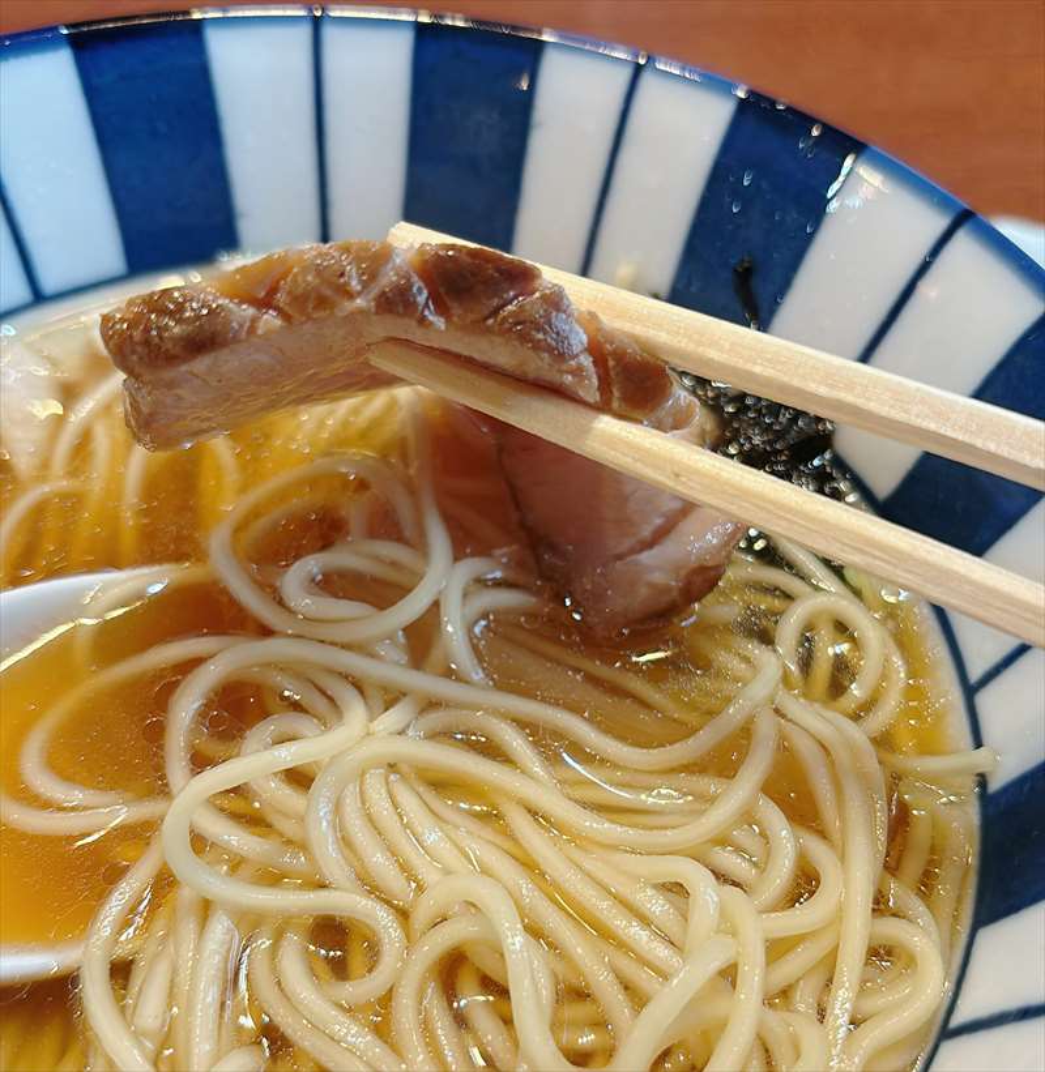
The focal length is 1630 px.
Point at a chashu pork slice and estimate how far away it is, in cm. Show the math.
Pixel: (457, 315)
Edges: (144, 294), (739, 529)
Size in the image = sqrt((739 - 144)^2 + (529 - 294)^2) = 640 px
Real size: about 7.2 cm
Distance from the camera = focal length * real size / size in the image = 1630 * 7.2 / 640 = 18.3 cm
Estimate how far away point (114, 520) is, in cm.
22.4
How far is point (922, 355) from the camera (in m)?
0.215
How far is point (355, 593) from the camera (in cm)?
21.4
